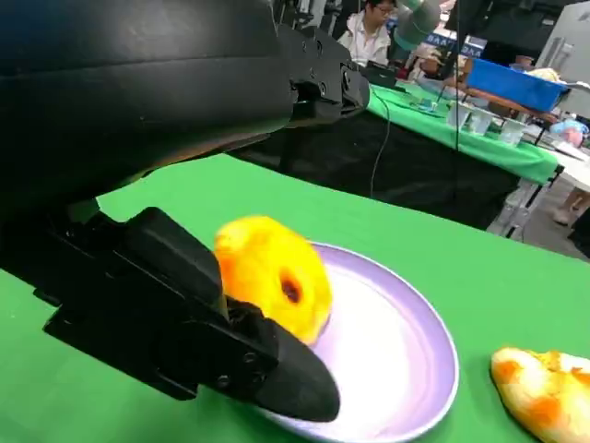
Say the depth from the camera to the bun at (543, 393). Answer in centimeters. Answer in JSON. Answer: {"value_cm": 25.6}
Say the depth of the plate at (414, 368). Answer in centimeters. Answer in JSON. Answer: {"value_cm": 27.2}
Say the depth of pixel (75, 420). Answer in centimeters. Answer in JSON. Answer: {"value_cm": 18.7}
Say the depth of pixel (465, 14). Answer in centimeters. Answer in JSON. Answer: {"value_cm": 211.3}
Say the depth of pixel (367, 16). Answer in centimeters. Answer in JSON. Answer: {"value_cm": 270.7}
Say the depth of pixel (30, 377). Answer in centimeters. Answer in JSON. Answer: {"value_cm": 20.0}
